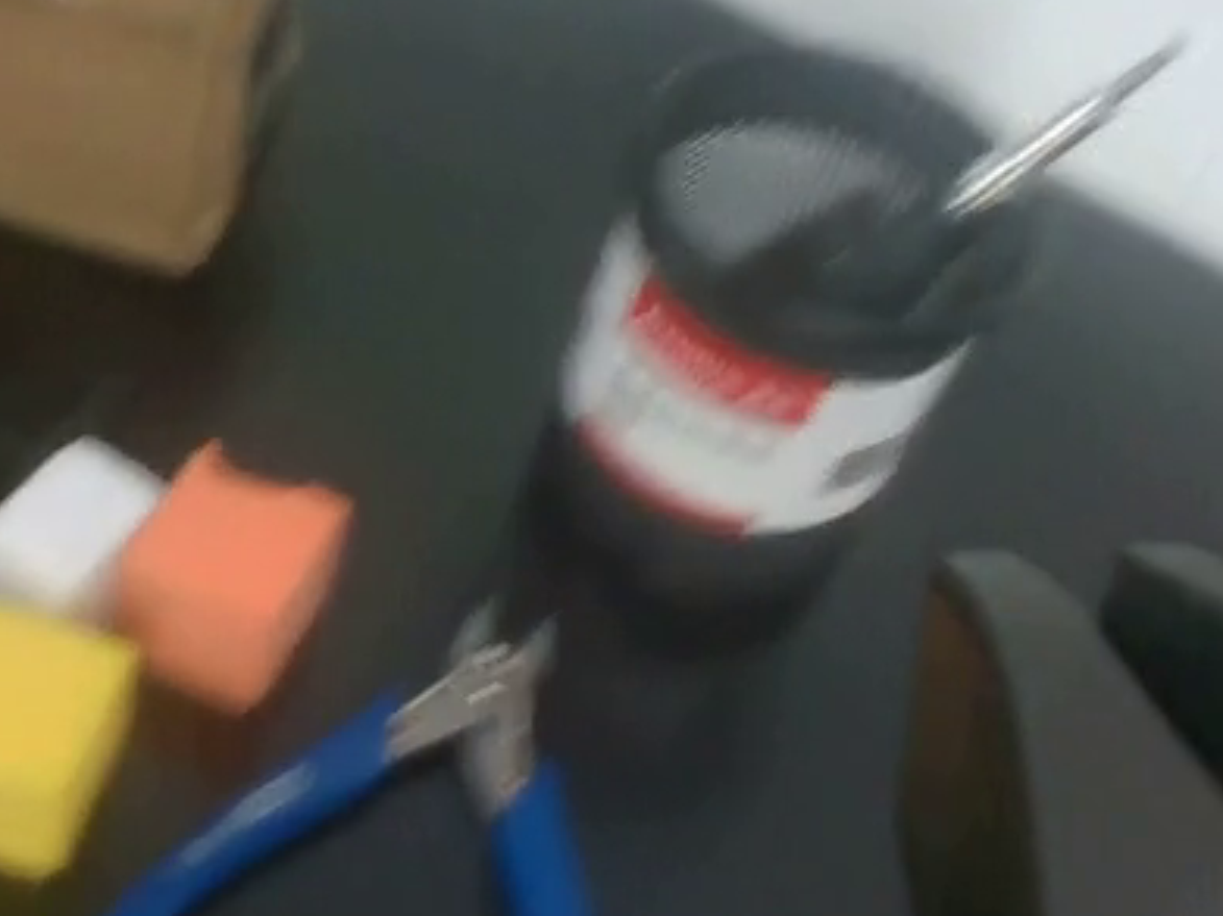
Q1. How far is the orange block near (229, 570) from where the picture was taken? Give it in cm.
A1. 39.4 centimetres.

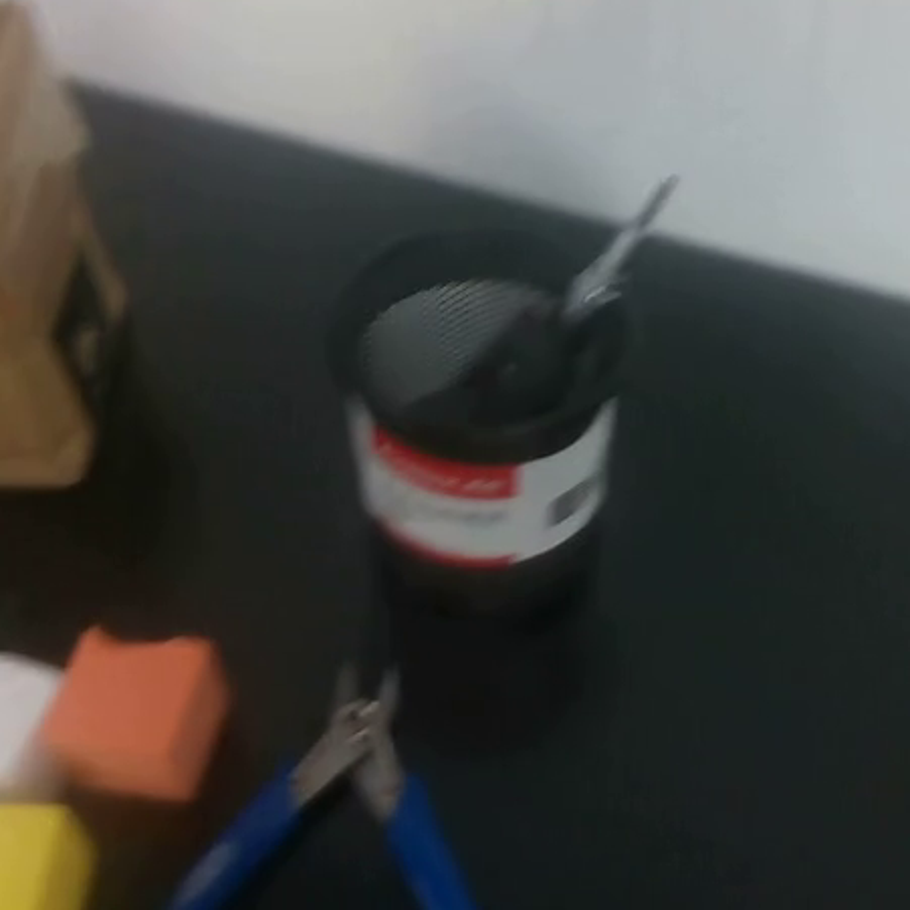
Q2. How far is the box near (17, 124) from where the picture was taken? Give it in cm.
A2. 36.8 centimetres.

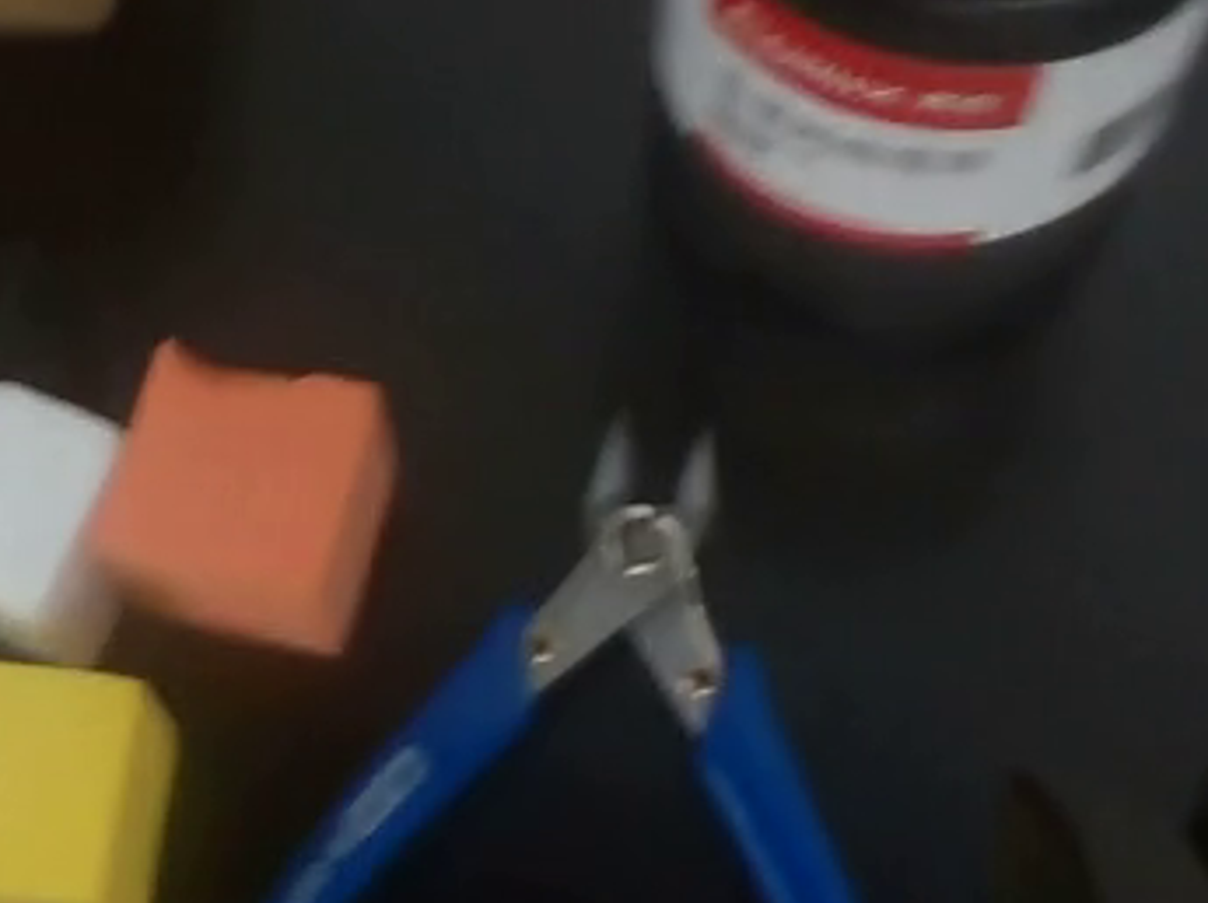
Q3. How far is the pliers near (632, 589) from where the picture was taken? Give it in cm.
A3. 33.3 centimetres.

